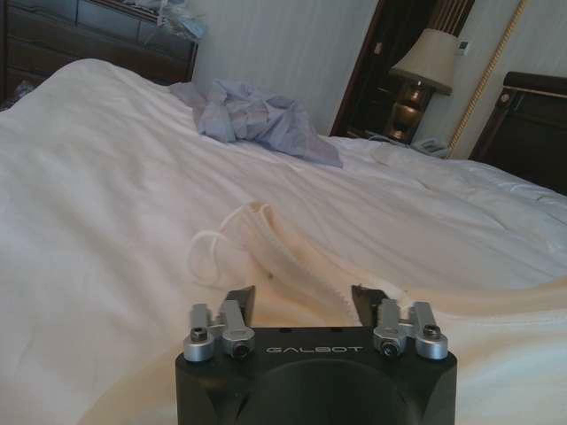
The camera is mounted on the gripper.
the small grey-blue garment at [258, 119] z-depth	79.1 cm
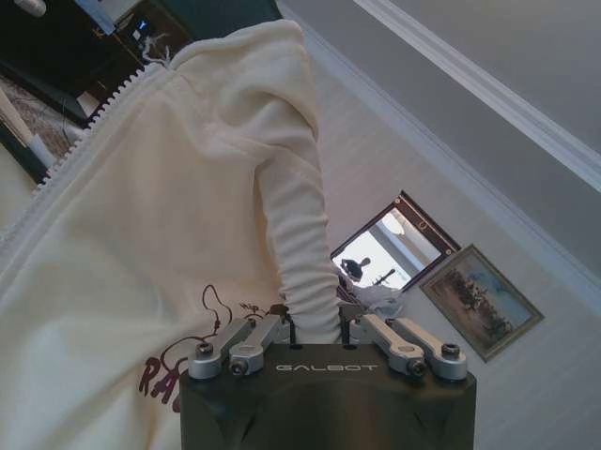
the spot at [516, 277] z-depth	312.4 cm
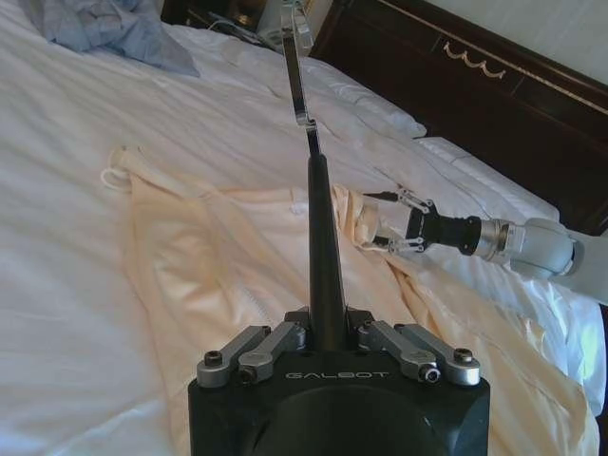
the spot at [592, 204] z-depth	170.0 cm
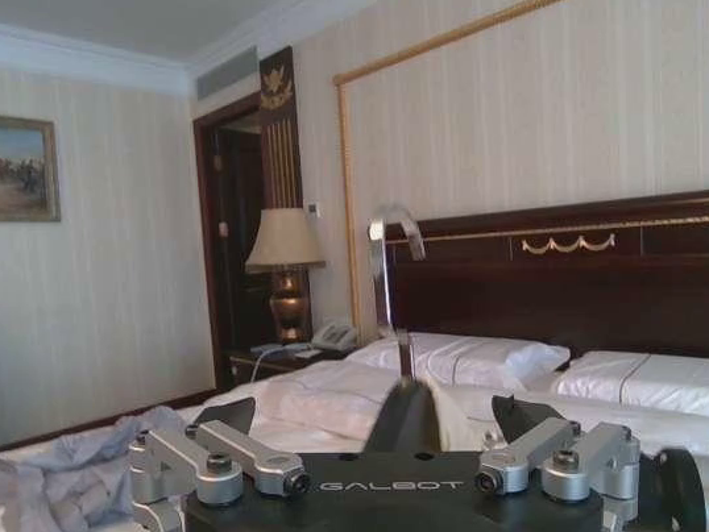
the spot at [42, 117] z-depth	314.6 cm
